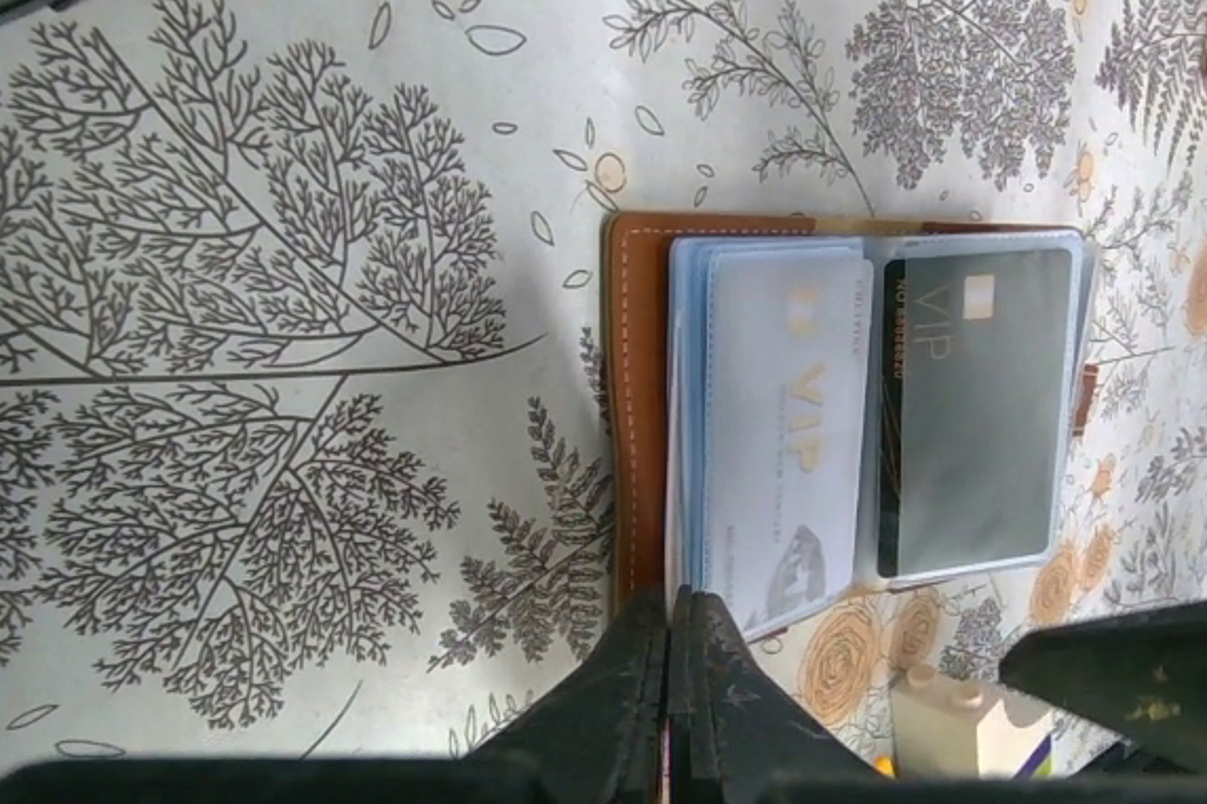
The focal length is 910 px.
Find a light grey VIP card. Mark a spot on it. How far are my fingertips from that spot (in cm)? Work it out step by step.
Where the fingertips would meet: at (674, 611), depth ≈ 14.9 cm
Light grey VIP card: at (786, 372), depth ≈ 20.4 cm
Forward = object depth - fingertip depth = 20.4 - 14.9 = 5.5 cm
Right of the fingertips ≈ 2.4 cm
Down from the fingertips ≈ -4.7 cm
Total distance = sqrt(forward^2 + right^2 + down^2) = sqrt(5.5^2 + 2.4^2 + (-4.7)^2) = 7.6 cm
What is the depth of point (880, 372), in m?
0.23
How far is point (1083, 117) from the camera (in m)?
0.30
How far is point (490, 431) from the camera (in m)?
0.17
